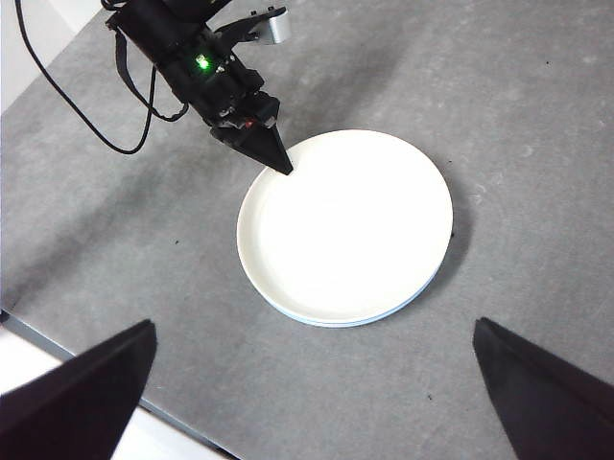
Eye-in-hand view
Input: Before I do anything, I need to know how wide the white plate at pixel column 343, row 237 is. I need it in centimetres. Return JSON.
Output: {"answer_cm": 20.2}
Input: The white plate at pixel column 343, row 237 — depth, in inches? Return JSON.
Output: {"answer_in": 17.0}
